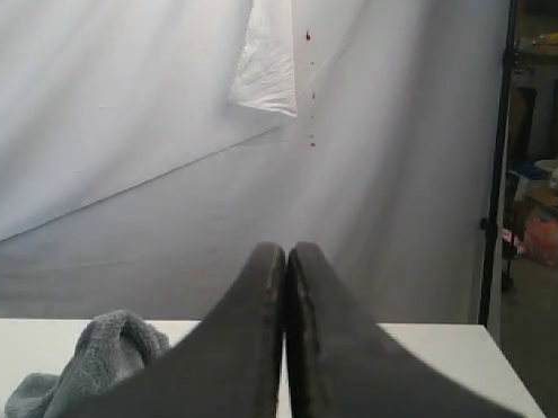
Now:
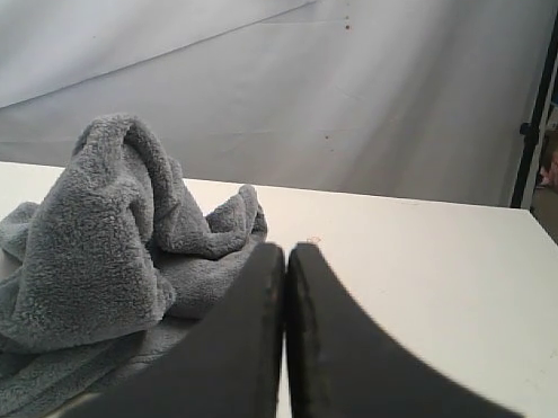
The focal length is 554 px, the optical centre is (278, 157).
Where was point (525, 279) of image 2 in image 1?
hidden
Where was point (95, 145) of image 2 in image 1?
[97, 350]
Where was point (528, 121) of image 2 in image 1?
[486, 216]
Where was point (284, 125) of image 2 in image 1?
[262, 237]
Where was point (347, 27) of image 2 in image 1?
[313, 144]
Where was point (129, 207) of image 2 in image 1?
hidden
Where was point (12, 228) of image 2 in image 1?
[23, 404]
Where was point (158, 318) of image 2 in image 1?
out of view
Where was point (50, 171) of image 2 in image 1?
[48, 327]
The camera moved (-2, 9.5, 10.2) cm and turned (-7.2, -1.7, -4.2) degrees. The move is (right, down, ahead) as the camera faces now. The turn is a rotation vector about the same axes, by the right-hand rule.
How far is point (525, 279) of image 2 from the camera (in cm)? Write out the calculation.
Match in image 1: hidden, so can't triangulate
Depth: about 56.3 cm
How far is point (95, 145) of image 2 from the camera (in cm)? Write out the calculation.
Match in image 1: (97, 350)
Lens distortion: small
With the camera's turn undone = (97, 350) rotated by (7.2, 1.7, 4.2) degrees = (110, 261)
Parallax in y = 261 - 145 = 116 px
Pixels from centre = 261 - 157 = 104 px
Depth = (focal length * move down - pixels from centre * move ahead) / parallax = (554 * 9.5 - 104 * 10.2) / 116 = (5263 - 1060.8) / 116 = 4202.2 / 116 = 36.2 cm
